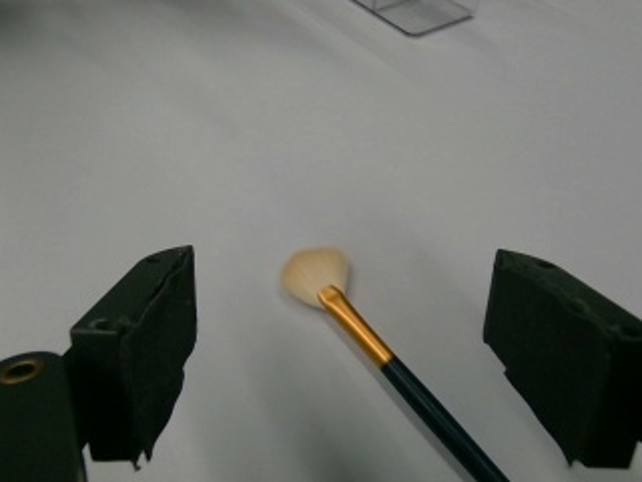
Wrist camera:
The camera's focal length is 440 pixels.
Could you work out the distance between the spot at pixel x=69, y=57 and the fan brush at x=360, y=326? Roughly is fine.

Roughly 27 centimetres

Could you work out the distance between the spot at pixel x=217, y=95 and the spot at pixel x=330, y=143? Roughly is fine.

Roughly 8 centimetres

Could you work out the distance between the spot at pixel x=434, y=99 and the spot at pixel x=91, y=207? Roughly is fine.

Roughly 19 centimetres

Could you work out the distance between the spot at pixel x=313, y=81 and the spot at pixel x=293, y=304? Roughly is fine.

Roughly 15 centimetres

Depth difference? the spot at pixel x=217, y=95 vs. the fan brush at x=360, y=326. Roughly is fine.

Roughly 10 centimetres

